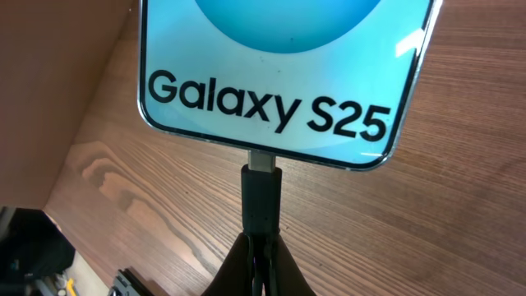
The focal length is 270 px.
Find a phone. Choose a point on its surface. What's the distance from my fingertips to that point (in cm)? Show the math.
Where the fingertips would meet: pixel (259, 245), depth ≈ 9.5 cm
Phone: pixel (278, 77), depth ≈ 6.4 cm
Ahead = object depth − fingertip depth = 6.4 − 9.5 = -3.1 cm
Right of the fingertips ≈ 0.4 cm
Down from the fingertips ≈ -5.2 cm
Total distance = √(ahead² + right² + down²) = √((-3.1)² + 0.4² + (-5.2)²) = 6.1 cm
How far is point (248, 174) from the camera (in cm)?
8.6
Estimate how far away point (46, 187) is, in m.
0.716
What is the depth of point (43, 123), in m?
0.666
